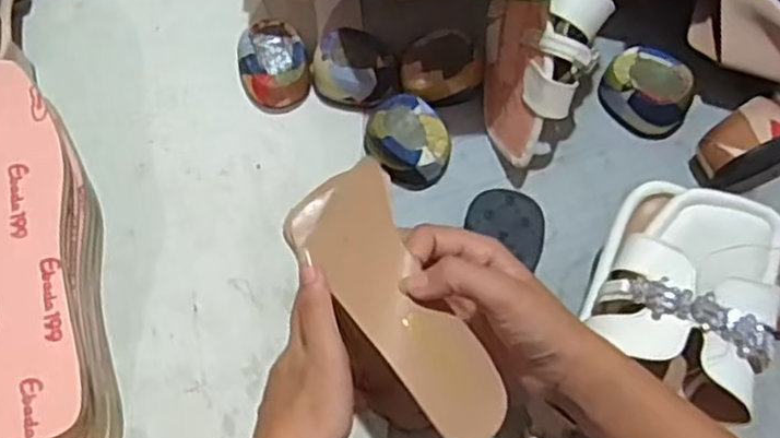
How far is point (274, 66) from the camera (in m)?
0.53
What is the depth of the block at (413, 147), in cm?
52.8
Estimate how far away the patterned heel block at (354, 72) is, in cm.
55.1
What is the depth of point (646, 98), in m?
0.51
